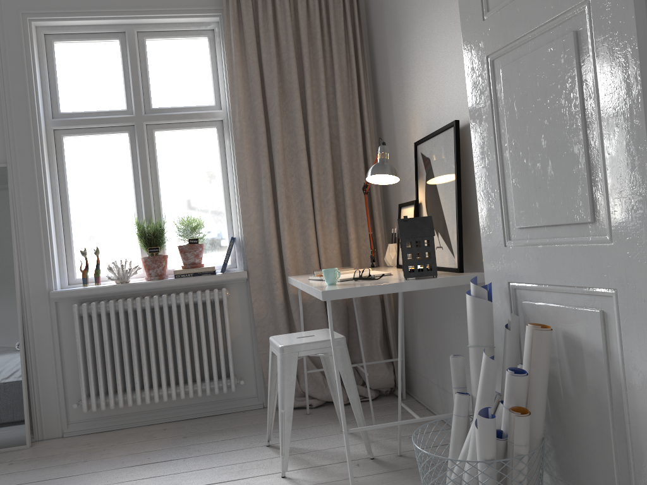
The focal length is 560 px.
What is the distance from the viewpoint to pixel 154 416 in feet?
10.6

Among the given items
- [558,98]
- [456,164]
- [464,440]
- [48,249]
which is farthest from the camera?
[48,249]

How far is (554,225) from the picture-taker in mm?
1568

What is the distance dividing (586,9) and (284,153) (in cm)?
211

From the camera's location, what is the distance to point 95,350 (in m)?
3.08

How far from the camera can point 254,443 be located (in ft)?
9.00

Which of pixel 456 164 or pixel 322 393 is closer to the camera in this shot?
pixel 456 164

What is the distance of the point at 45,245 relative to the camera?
3142 mm

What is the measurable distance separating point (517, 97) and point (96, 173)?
2.55 meters

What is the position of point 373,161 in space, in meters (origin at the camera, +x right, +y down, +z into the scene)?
(0.30, -0.47, 3.35)

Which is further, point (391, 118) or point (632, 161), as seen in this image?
point (391, 118)

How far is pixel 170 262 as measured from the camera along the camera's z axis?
339 centimetres

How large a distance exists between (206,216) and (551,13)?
7.86 ft

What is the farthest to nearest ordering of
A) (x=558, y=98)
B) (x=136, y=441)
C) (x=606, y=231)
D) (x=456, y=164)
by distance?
(x=136, y=441) > (x=456, y=164) > (x=558, y=98) > (x=606, y=231)

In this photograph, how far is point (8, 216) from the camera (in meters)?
3.09

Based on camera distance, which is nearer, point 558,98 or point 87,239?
point 558,98

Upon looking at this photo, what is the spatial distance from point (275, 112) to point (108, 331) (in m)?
1.56

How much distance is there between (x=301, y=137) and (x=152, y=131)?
90cm

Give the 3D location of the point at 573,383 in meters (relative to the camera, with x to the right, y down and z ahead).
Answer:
(0.69, 0.39, 1.54)

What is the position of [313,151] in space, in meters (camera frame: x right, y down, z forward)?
(-0.06, -0.52, 3.30)

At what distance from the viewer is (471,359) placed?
1757 millimetres

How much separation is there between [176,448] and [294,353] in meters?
0.90

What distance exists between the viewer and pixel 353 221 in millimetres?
3278
